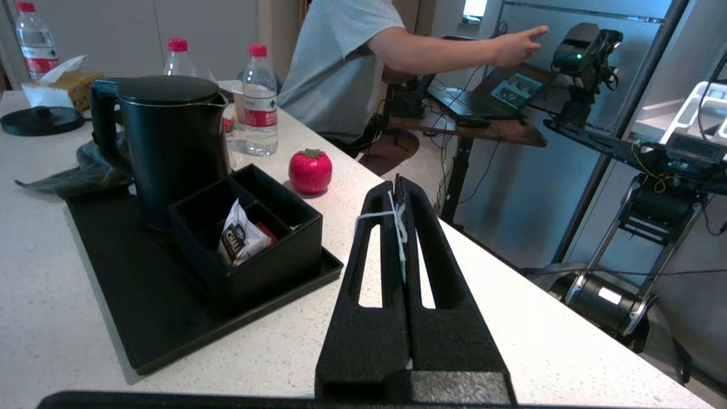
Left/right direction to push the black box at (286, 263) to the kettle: left.
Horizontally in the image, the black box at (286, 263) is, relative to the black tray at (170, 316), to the right.
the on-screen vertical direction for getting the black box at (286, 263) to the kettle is up
